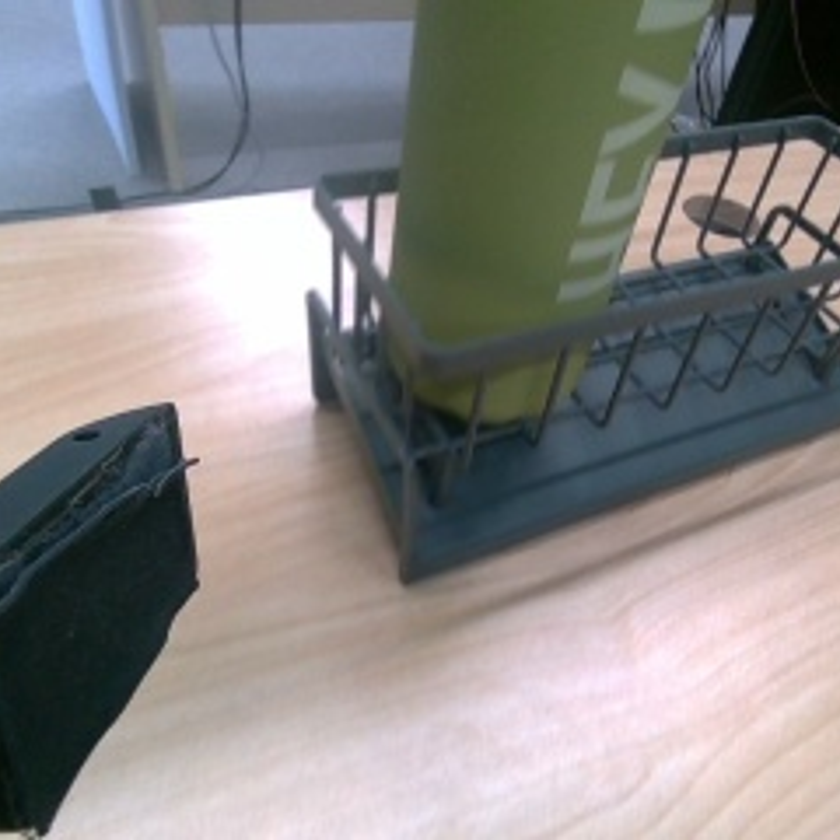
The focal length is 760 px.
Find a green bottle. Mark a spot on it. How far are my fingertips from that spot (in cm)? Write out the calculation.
Where the fingertips would meet: at (544, 470), depth ≈ 11.4 cm
Green bottle: at (547, 78), depth ≈ 17.0 cm
Forward = object depth - fingertip depth = 17.0 - 11.4 = 5.6 cm
Right of the fingertips ≈ 0.6 cm
Down from the fingertips ≈ -8.4 cm
Distance = sqrt(forward^2 + right^2 + down^2) = sqrt(5.6^2 + 0.6^2 + (-8.4)^2) = 10.1 cm
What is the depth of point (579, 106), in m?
0.174
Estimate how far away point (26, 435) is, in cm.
28.3
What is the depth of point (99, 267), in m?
0.356
